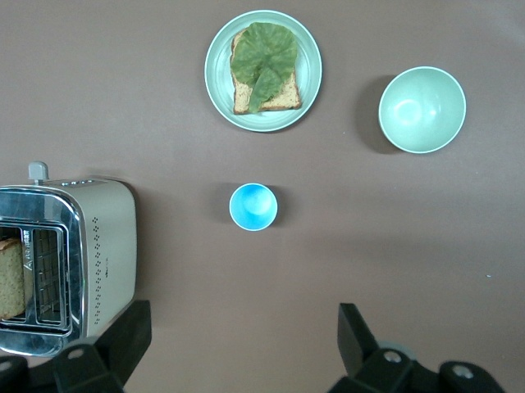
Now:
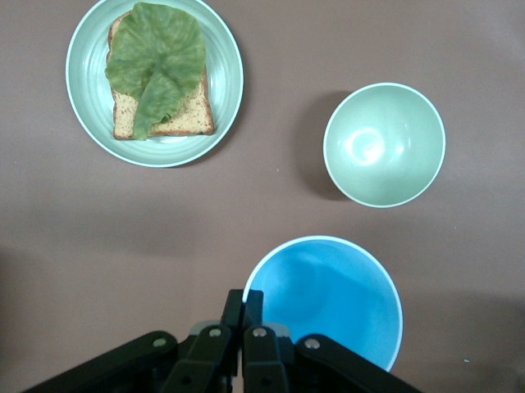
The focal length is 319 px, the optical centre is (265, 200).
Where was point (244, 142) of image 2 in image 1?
[320, 114]
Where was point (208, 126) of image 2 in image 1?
[297, 102]
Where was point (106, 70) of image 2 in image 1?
[231, 68]
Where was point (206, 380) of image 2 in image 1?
on the gripper
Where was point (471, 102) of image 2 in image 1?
[487, 78]
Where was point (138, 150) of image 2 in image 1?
[247, 121]
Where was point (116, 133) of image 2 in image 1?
[236, 109]
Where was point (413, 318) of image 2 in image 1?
[446, 242]
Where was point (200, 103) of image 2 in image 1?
[292, 87]
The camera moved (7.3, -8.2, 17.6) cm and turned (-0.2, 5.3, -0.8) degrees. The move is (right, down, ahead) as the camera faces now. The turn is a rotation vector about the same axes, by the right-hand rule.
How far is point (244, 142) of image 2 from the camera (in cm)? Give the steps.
Same point in image 1: (320, 114)
Lens distortion: small
Corrected for the turn = (320, 114) rotated by (0.2, -5.3, 0.8) degrees = (291, 114)
Shift in x = 291 - 244 = 47 px
Pixels from centre = 291 - 265 = 26 px
Depth = (focal length * move right - pixels from centre * move ahead) / shift = (319 * 7.3 - 26 * 17.6) / 47 = (2328.7 - 457.6) / 47 = 1871.1 / 47 = 39.8 cm
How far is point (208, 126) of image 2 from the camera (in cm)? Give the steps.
Same point in image 1: (297, 102)
Lens distortion: small
Corrected for the turn = (297, 102) rotated by (0.2, -5.3, 0.8) degrees = (269, 102)
Shift in x = 269 - 208 = 61 px
Pixels from centre = 269 - 265 = 4 px
Depth = (focal length * move right - pixels from centre * move ahead) / shift = (319 * 7.3 - 4 * 17.6) / 61 = (2328.7 - 70.4) / 61 = 2258.3 / 61 = 37.0 cm
